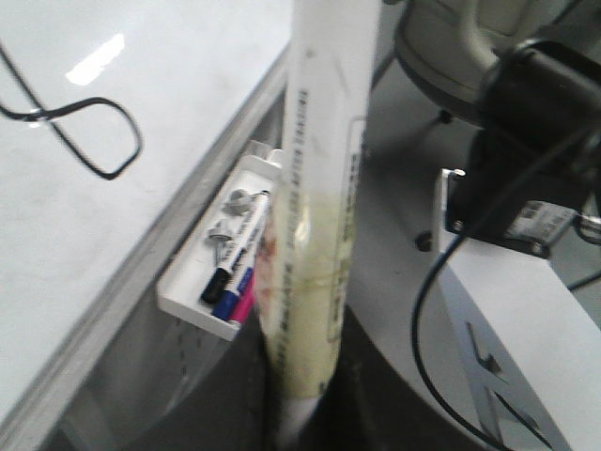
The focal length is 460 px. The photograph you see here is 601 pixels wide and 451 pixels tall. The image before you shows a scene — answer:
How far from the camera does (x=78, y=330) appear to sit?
0.213 m

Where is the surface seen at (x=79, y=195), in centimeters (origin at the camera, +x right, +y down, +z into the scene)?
(-10.7, -0.5, 22.5)

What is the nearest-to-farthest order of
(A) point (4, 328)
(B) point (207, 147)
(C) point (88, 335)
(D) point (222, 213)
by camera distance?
(A) point (4, 328)
(C) point (88, 335)
(B) point (207, 147)
(D) point (222, 213)

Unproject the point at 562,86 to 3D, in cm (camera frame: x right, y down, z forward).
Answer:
(17.7, -8.1, 31.7)

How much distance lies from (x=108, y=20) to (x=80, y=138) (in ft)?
0.244

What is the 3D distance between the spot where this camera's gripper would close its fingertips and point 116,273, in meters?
0.149

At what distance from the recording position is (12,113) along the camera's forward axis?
0.207 metres

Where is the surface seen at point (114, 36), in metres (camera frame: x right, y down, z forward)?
(-0.104, -0.094, 0.259)

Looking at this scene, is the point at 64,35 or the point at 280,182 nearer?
the point at 280,182

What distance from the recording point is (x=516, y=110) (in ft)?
1.105

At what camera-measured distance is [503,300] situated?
0.399 metres

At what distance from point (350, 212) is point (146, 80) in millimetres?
224

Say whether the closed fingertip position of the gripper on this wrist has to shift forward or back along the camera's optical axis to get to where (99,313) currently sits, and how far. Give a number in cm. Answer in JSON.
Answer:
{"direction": "forward", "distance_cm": 10.5}

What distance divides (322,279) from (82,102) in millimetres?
199

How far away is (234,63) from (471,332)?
29.7 centimetres

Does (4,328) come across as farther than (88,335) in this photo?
No

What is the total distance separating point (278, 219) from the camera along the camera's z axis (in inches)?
3.48

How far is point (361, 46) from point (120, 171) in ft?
0.658

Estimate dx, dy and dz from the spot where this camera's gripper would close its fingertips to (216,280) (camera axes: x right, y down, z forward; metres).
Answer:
(-0.077, 0.035, 0.307)

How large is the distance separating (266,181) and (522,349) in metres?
0.305

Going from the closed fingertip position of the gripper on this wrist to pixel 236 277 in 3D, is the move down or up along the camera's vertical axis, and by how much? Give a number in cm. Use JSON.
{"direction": "down", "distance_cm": 3.3}

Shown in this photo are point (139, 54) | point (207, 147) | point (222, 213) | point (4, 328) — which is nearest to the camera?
point (4, 328)

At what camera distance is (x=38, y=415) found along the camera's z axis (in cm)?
19.0

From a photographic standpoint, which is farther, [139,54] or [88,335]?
[139,54]

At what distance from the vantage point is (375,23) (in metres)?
0.079

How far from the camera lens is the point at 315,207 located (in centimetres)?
7.9

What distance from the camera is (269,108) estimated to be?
0.358 metres
